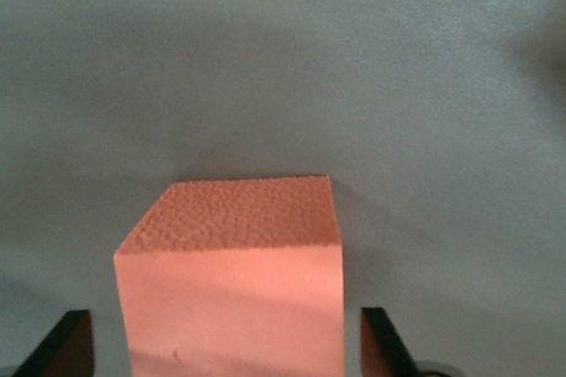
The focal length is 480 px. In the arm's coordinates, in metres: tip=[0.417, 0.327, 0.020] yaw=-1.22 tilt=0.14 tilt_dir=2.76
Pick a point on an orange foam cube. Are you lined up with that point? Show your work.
Orange foam cube: at (231, 317)
Spot straight below the gripper: (226, 319)
Error right in the image ≈ 0.007 m
Error up in the image ≈ 0.026 m
Image right, in the arm's axes = (cos(yaw), sin(yaw)) = (cos(-1.22), sin(-1.22)) = (0.344, -0.939)
Image up, in the arm's axes = (-sin(yaw), cos(yaw)) = (0.939, 0.344)
Move = error right * image right + error up * image up = 0.007 * (0.344, -0.939) + 0.026 * (0.939, 0.344) = (0.027, 0.002) m
Target = tip + move = (0.417, 0.327) + (0.027, 0.002) = (0.444, 0.329) m
Length of the move = sqrt(0.027^2 + 0.002^2) = 0.027 m
Lined up (within 0.02 m)? 0.027 >= 0.02, so no
